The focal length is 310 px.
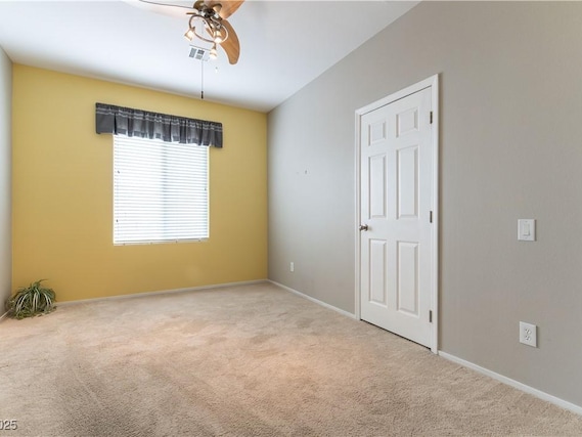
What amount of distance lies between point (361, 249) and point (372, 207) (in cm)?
46

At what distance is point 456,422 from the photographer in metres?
1.61

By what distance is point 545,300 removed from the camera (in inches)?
71.7

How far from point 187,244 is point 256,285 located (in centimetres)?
124

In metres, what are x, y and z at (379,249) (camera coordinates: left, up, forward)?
(-0.85, -0.29, 2.99)

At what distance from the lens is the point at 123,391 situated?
1.86 m

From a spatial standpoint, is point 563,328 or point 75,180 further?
point 75,180

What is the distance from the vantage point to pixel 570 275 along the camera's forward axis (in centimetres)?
172

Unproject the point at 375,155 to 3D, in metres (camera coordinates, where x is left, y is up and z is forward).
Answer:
(-0.82, 0.61, 3.01)

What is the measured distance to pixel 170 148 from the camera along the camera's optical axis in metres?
4.42

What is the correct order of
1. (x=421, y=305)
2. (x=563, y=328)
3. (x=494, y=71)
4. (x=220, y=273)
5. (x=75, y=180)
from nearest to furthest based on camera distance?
(x=563, y=328), (x=494, y=71), (x=421, y=305), (x=75, y=180), (x=220, y=273)

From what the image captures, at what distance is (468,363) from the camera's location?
7.22ft

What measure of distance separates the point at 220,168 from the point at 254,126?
3.04ft

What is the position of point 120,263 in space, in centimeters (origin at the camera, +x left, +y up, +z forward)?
(225, -59, 405)

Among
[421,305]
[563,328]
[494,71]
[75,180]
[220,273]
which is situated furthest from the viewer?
[220,273]

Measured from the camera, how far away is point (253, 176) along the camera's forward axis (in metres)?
5.07

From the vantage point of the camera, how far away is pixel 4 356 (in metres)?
2.30

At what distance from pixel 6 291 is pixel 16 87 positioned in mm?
2287

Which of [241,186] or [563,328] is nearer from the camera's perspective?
[563,328]

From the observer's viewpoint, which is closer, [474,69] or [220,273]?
[474,69]

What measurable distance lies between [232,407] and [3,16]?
146 inches

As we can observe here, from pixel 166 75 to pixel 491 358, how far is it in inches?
169

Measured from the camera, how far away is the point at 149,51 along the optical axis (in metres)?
3.26
